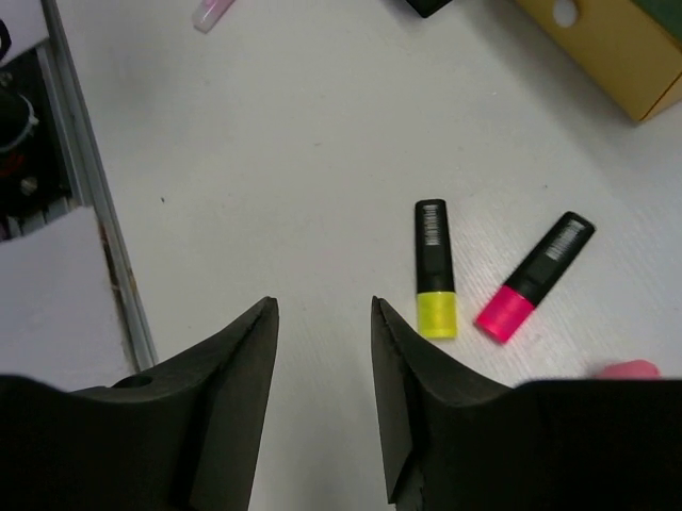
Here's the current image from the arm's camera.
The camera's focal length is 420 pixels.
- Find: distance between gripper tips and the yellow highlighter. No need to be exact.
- 164 mm
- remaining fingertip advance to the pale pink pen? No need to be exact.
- 380 mm
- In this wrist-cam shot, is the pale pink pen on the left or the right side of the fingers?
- left
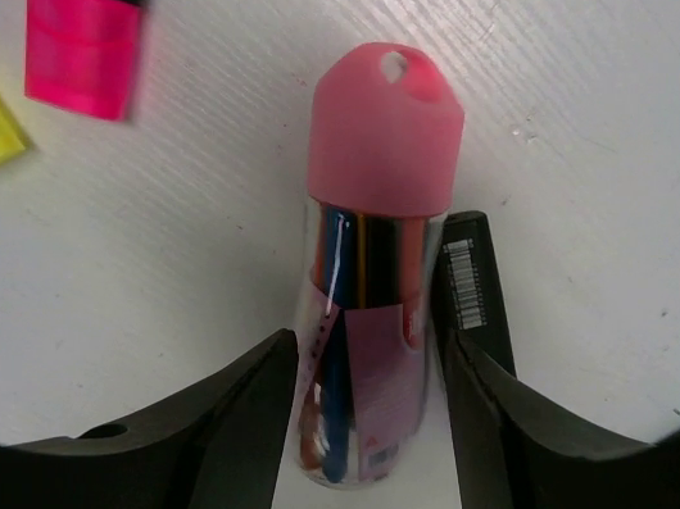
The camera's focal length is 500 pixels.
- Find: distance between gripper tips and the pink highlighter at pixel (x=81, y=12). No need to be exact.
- 116 mm
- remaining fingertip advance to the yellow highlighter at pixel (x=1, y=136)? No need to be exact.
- 44 mm
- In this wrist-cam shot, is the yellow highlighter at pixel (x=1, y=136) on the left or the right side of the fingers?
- left
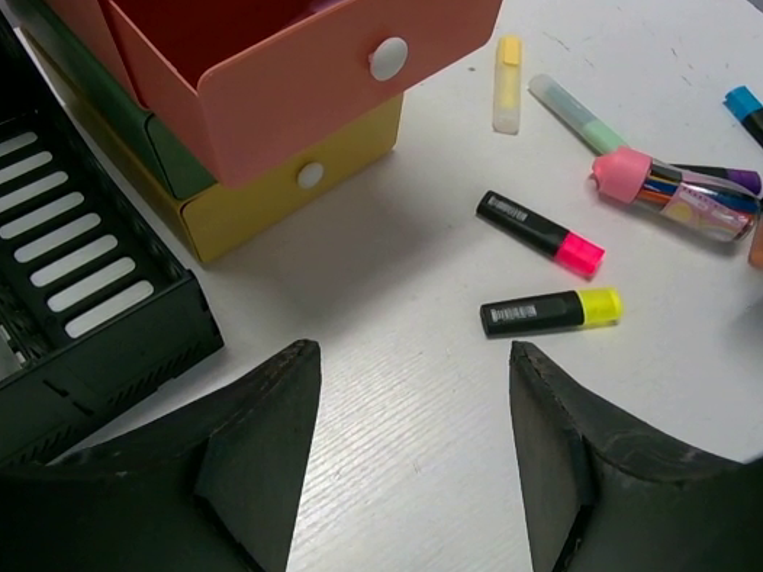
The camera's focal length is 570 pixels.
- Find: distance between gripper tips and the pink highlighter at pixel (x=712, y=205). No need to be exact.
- 388 mm
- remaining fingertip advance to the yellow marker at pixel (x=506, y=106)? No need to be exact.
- 376 mm
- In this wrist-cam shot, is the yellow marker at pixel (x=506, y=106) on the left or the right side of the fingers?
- right
